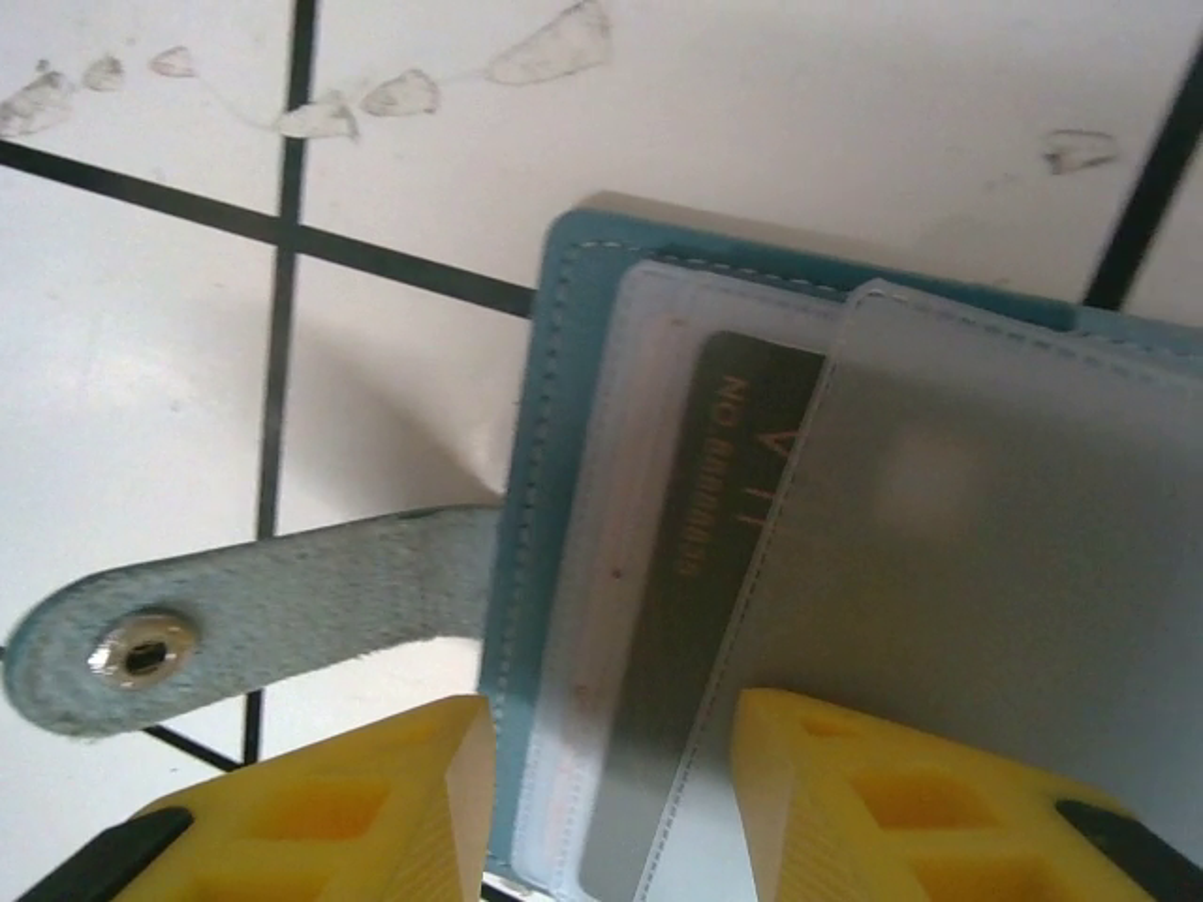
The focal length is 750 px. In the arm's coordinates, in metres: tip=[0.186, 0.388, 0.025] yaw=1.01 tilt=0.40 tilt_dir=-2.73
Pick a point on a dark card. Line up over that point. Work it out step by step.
Dark card: pixel (754, 386)
Going straight down, the gripper lands at: (630, 710)
Offset right in the image ≈ 0.016 m
Offset up in the image ≈ 0.044 m
Image right, in the arm's axes = (cos(yaw), sin(yaw)) = (cos(1.01), sin(1.01)) = (0.532, 0.847)
Image up, in the arm's axes = (-sin(yaw), cos(yaw)) = (-0.847, 0.532)
Move = offset right × image right + offset up × image up = 0.016 × (0.532, 0.847) + 0.044 × (-0.847, 0.532) = (-0.029, 0.037) m
Goal = tip + move = (0.186, 0.388) + (-0.029, 0.037) = (0.157, 0.425) m
Length of the move = √((-0.029)² + 0.037²) = 0.047 m
Lined up before the move (within 0.02 m)? 0.047 ≥ 0.02, so no
